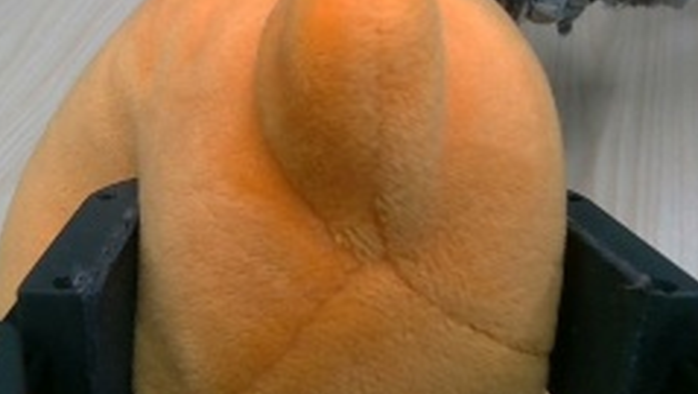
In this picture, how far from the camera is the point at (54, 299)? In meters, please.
0.064 meters.
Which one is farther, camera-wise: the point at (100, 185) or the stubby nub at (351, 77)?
The point at (100, 185).
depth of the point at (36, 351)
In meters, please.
0.065 meters.
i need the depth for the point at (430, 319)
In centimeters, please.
7.4 centimeters.
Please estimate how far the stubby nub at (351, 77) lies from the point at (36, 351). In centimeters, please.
4.5 centimeters.
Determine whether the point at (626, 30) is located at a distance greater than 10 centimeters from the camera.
Yes.
